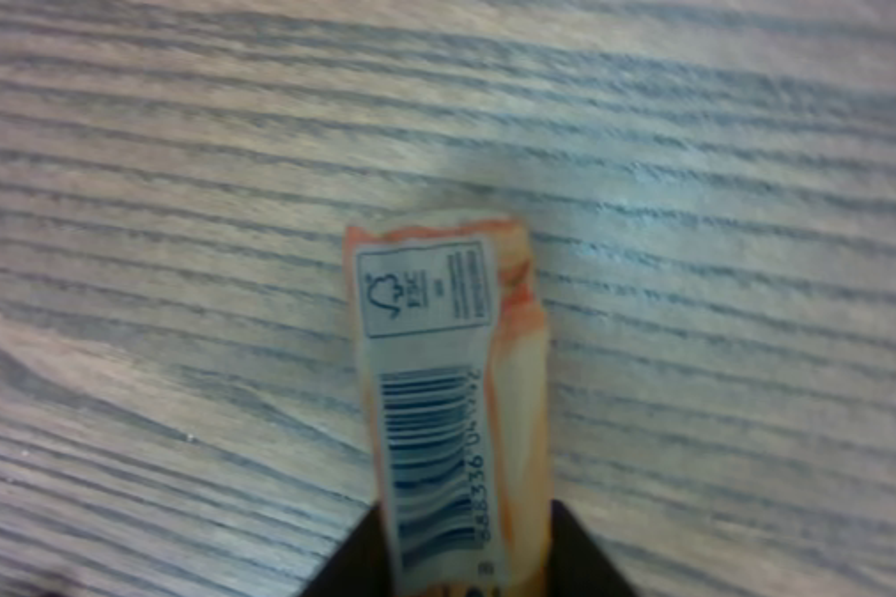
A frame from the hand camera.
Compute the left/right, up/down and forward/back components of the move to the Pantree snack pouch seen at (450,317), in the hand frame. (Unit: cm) 0.3 cm left, 4.2 cm up and 0.8 cm back from the fingertips.
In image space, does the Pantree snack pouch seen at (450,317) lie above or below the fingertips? In the picture, the Pantree snack pouch seen at (450,317) is above the fingertips.
